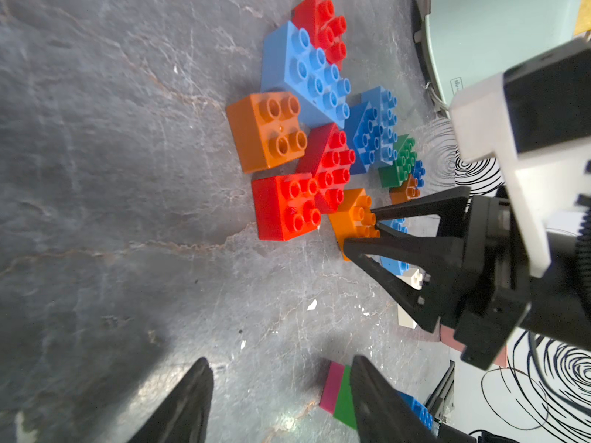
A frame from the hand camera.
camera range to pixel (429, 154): 47.1 centimeters.
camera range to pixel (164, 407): 6.5 centimeters.
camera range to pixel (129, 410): 8.7 centimeters.
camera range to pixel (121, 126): 8.6 centimeters.
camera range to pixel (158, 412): 6.3 centimeters.
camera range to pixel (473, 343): 14.9 centimeters.
